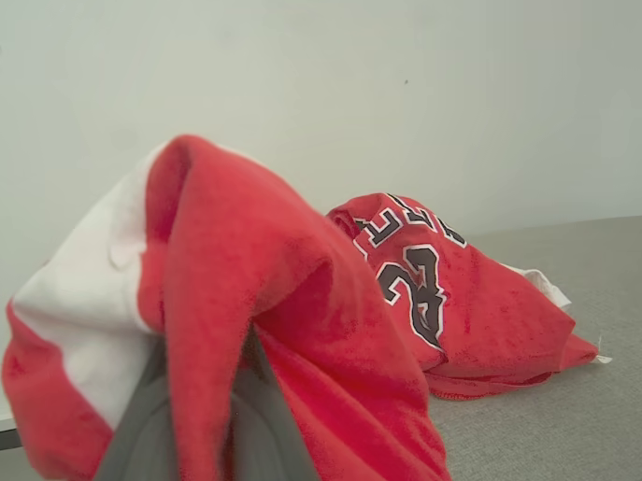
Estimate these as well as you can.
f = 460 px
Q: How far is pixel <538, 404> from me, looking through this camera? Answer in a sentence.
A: Seen from the camera, pixel <538, 404> lies at a depth of 33.4 cm.
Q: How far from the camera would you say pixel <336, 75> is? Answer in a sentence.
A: From the viewpoint of this photo, pixel <336, 75> is 67.3 cm away.
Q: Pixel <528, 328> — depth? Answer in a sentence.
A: The z-distance from the camera to pixel <528, 328> is 31.6 cm.
